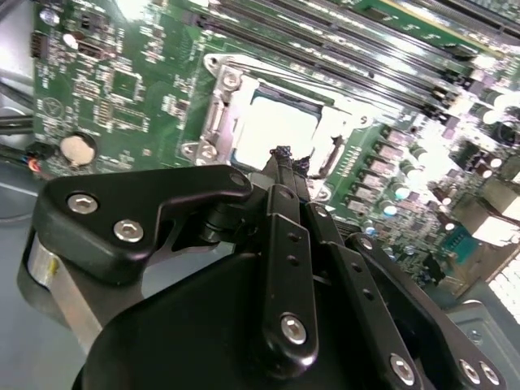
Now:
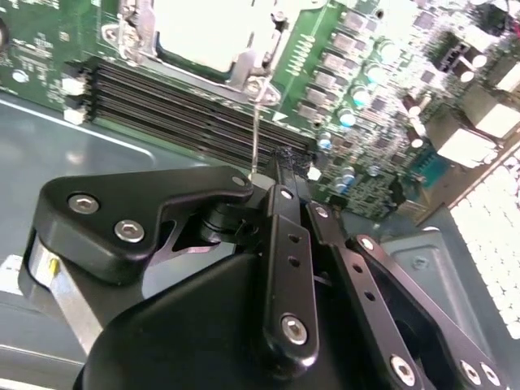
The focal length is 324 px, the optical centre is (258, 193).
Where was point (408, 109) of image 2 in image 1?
[440, 199]
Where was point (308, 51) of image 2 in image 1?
[356, 158]
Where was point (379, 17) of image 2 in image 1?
[413, 132]
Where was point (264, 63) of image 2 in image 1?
[321, 169]
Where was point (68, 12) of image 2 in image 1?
[155, 134]
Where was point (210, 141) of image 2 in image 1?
hidden
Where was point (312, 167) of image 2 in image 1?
hidden
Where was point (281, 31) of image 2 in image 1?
[336, 145]
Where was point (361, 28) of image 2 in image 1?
[400, 141]
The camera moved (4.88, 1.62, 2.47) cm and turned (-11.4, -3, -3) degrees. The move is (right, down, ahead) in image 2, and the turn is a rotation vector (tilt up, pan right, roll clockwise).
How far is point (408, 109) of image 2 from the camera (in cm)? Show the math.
Same point in image 1: (440, 199)
Lens distortion: small
Without the rotation = (440, 199) rotated by (11.4, 3, 3) degrees = (467, 144)
Parallax in x = 467 - 408 = 59 px
Pixels from centre = 467 - 258 = 209 px
Depth = (focal length * move right - pixels from centre * move ahead) / parallax = (324 * 4.88 - 209 * 2.47) / 59 = (1581.12 - 516.23) / 59 = 1064.89 / 59 = 18.0 cm
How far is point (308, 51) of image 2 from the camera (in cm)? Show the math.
Same point in image 1: (356, 158)
Lens distortion: small
Without the rotation = (356, 158) rotated by (11.4, 3, 3) degrees = (383, 95)
Parallax in x = 383 - 308 = 75 px
Pixels from centre = 383 - 258 = 125 px
Depth = (focal length * move right - pixels from centre * move ahead) / parallax = (324 * 4.88 - 125 * 2.47) / 75 = (1581.12 - 308.75) / 75 = 1272.37 / 75 = 17.0 cm
